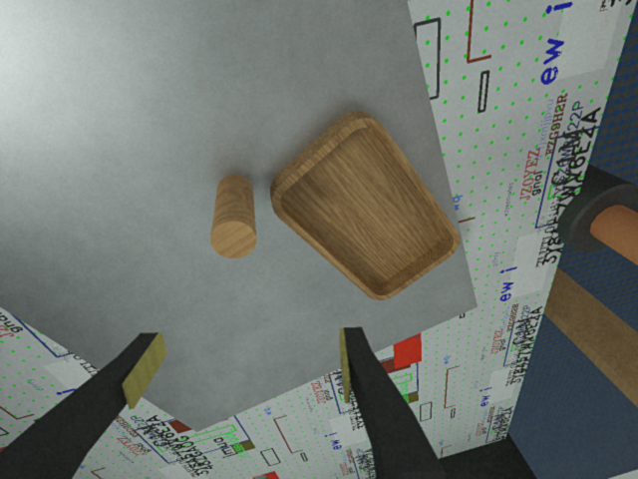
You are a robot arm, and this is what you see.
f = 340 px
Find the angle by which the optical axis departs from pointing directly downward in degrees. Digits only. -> 36
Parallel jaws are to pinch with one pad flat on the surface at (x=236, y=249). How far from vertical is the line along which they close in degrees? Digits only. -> 0
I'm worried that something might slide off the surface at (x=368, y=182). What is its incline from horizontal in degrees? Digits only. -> 0
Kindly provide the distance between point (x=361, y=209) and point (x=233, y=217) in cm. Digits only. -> 14
